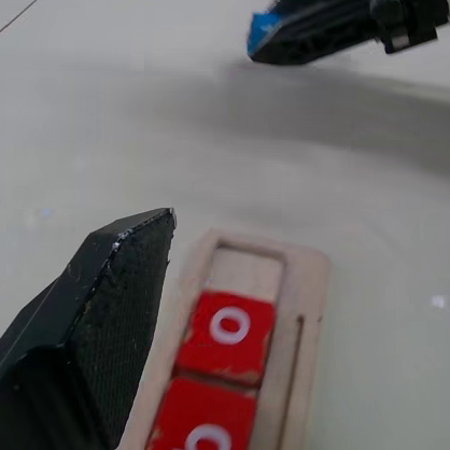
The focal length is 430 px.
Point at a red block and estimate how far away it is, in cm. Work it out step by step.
Position in the image: (225, 345)
Endpoints: (217, 376), (236, 295)
Size in the image = sqrt((236 - 217)^2 + (376 - 295)^2) = 83 px
Real size ≈ 3.1 cm
Depth = focal length * real size / size in the image = 430 * 3.1 / 83 = 16.1 cm
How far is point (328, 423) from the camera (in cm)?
15.3
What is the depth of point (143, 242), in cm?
8.3
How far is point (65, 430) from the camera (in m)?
0.06
